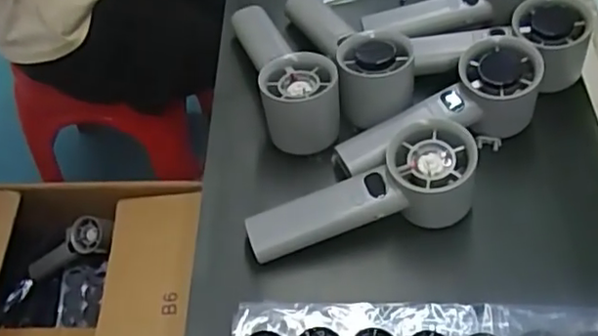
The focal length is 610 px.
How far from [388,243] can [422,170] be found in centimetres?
6.3

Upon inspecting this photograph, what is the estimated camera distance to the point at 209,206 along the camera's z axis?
45.8cm

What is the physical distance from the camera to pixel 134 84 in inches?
39.31

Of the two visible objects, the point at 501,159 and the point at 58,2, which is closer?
the point at 501,159

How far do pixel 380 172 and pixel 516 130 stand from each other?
0.124m

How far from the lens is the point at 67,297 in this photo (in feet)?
3.082

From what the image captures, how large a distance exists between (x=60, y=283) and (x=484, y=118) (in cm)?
76.8

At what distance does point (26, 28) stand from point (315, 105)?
532 mm

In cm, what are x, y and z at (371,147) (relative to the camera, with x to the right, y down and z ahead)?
(5.2, -1.5, 43.9)

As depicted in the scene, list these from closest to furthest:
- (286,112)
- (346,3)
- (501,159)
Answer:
(286,112) → (501,159) → (346,3)

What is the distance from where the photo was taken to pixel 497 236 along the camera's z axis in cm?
48.7

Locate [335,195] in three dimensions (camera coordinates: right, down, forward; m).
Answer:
(0.024, 0.019, 0.407)

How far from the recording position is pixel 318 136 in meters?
0.444

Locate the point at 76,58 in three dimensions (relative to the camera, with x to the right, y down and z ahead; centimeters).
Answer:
(-35.9, -17.8, 97.2)

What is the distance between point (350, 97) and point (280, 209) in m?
0.099

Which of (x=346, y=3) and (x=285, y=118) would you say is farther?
(x=346, y=3)

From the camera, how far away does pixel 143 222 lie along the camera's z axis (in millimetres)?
961

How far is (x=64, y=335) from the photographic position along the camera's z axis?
2.861ft

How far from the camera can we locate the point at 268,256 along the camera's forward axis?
0.405m

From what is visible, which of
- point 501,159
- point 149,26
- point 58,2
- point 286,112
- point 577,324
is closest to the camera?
point 577,324

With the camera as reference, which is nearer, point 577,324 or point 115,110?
point 577,324

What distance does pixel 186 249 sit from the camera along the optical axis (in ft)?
3.151

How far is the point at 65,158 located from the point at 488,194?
111.0 cm
